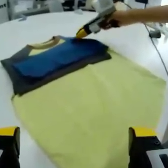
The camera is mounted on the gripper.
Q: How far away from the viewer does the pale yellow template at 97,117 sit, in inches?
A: The depth is 7.4 in.
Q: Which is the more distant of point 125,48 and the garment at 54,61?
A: point 125,48
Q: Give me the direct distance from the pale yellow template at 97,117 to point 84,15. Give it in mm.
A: Roughly 1006 mm.
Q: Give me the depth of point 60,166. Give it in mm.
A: That's 121 mm.
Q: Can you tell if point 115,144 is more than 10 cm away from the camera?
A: yes
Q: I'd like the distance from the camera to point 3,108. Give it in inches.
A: 6.6 in, roughly.
